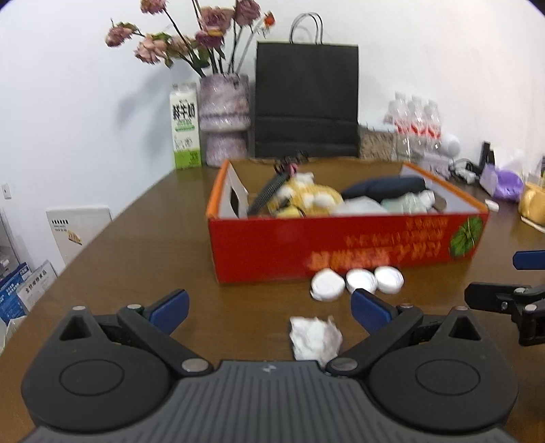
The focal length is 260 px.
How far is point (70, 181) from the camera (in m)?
0.77
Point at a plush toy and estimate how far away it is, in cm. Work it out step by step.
Position in the image: (311, 199)
Opposite edges: (274, 196), (338, 193)
Apparent span = √((338 - 274)² + (196 - 193)²) = 64 px
True span ≈ 8.2 cm
Depth = focal length · true span / apparent span = 260 · 8.2 / 64 = 33.3 cm
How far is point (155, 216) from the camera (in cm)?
38.2
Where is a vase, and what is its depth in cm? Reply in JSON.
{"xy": [224, 109], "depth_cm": 55.5}
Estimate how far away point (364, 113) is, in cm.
65.6
